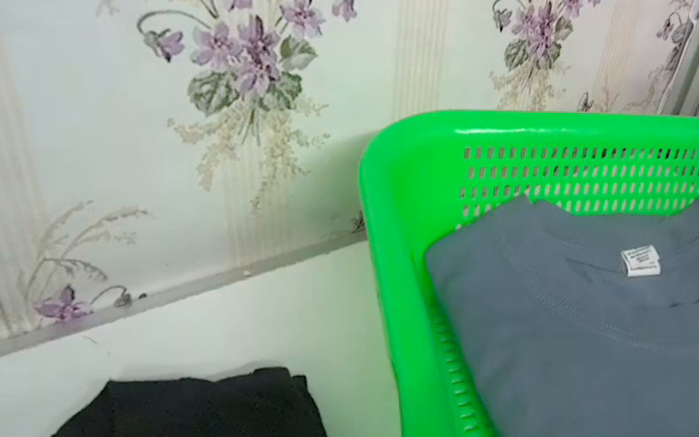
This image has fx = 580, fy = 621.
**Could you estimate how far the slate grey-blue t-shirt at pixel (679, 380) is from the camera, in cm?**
Its depth is about 28.7 cm.

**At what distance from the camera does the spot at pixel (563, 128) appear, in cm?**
Approximately 33.1 cm.

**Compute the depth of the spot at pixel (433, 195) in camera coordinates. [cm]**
Maybe 33.5 cm.

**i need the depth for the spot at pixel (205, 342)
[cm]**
I'd estimate 33.5 cm.

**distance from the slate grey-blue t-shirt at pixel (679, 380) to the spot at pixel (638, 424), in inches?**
1.8 in

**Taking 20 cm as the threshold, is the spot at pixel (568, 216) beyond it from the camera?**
yes

